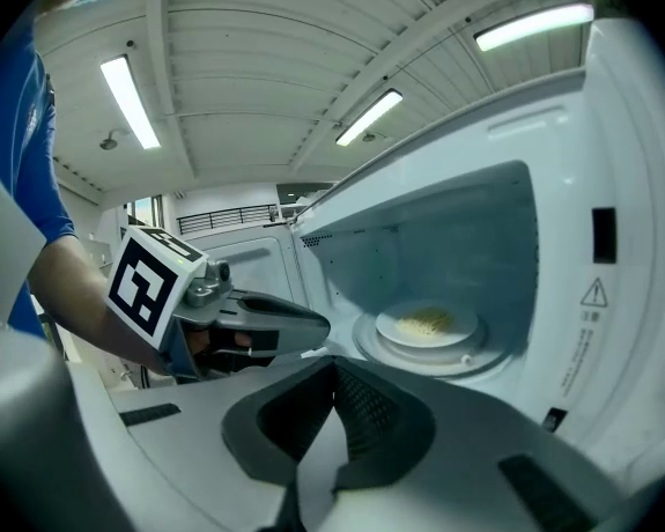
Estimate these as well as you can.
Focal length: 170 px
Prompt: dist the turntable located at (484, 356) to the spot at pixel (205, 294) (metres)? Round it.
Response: ~0.28 metres

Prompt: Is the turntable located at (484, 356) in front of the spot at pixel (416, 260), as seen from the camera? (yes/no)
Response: Yes

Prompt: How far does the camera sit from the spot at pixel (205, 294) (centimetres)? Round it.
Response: ~12 centimetres

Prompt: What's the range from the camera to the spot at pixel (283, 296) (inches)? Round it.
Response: ~11 inches

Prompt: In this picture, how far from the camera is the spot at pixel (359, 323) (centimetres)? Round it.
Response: ~31 centimetres

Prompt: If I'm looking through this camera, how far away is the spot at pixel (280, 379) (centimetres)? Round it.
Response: ~7 centimetres

